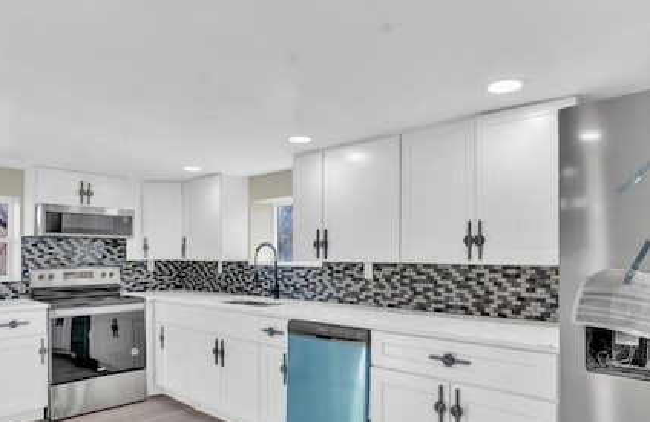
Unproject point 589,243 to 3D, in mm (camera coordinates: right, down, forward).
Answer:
(977, 123, 1699)

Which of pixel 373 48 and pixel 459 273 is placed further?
pixel 459 273

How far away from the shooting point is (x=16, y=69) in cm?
201

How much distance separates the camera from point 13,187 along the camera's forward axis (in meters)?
4.15

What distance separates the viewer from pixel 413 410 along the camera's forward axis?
2.41 meters

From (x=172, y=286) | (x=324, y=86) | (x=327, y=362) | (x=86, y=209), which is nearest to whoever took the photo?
(x=324, y=86)

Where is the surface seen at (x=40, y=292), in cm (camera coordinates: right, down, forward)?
(-269, 77, 420)

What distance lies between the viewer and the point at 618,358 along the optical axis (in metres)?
1.66

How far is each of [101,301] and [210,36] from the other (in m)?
3.26

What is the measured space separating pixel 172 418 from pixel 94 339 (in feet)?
3.34

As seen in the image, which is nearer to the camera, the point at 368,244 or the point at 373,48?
the point at 373,48

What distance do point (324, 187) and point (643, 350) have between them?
7.45ft

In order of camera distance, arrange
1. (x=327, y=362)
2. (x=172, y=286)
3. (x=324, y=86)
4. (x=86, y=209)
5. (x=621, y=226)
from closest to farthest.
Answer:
(x=621, y=226) < (x=324, y=86) < (x=327, y=362) < (x=86, y=209) < (x=172, y=286)

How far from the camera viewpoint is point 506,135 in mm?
2539

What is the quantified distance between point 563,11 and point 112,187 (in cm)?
419

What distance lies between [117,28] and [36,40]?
356mm

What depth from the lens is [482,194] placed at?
262 cm

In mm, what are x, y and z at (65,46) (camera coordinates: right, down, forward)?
(-1009, -631, 1795)

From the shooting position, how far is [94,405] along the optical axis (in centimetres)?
385

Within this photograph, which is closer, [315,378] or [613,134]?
[613,134]

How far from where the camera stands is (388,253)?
3039 mm

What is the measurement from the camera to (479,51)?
1869mm

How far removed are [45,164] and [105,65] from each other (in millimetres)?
2605
